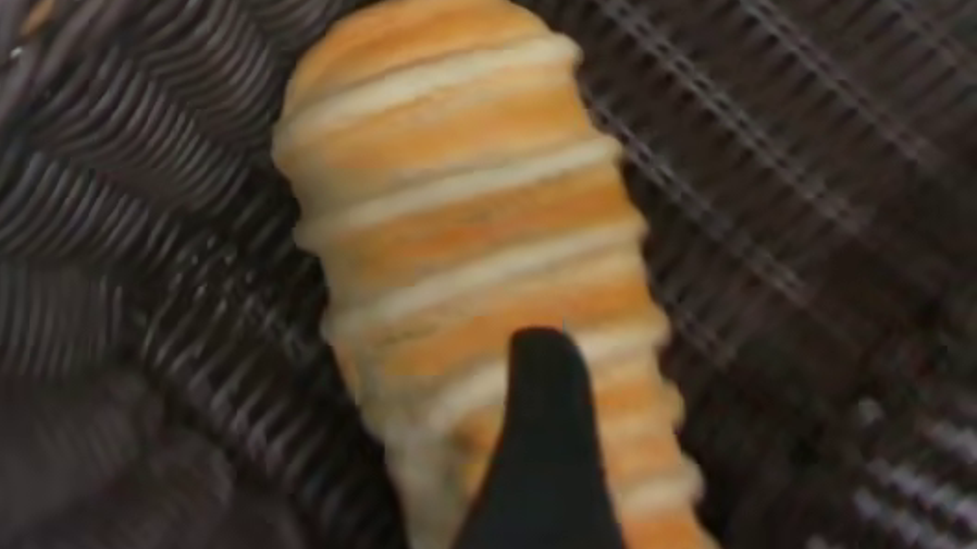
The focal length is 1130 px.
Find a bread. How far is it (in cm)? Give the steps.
Position in the image: (469, 213)
Opposite edges: (338, 355), (641, 259)
Apparent size = sqrt((641 - 338)**2 + (355 - 259)**2) = 318 px
Physical size ~ 6.4 cm
Distance = focal length * physical size / apparent size = 1130 * 6.4 / 318 = 22.7 cm
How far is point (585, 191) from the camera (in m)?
0.223
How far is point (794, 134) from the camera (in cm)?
26.9
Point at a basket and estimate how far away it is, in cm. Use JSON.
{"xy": [65, 374], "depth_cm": 24.0}
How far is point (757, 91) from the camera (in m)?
0.269
